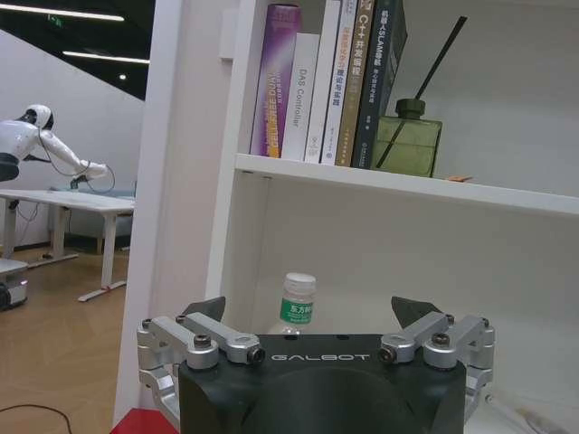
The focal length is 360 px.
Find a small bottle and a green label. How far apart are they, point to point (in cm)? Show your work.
Small bottle: at (298, 285), depth ≈ 44.0 cm
Green label: at (294, 312), depth ≈ 44.0 cm
Offset in the image plane ≈ 3.4 cm
Depth offset = 44.0 - 44.0 = 0.0 cm
Total distance = √(offset in the image plane² + depth offset²) = √(3.4² + 0.0²) = 3.4 cm
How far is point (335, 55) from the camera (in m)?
0.446
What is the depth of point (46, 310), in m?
2.434
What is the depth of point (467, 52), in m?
0.599
